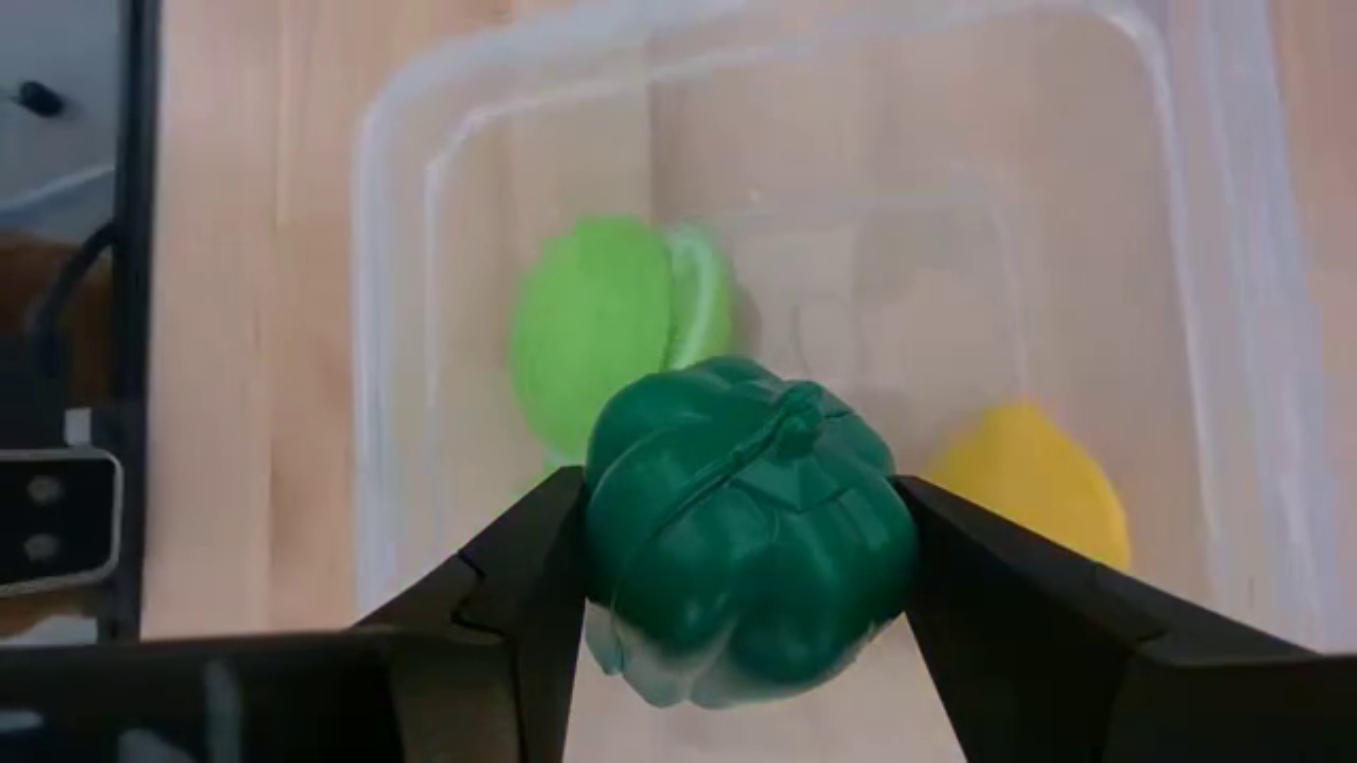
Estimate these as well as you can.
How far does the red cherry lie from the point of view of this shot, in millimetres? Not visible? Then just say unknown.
unknown
30mm: is the dark green pepper wider than that? Not visible? Then just say unknown.
Yes.
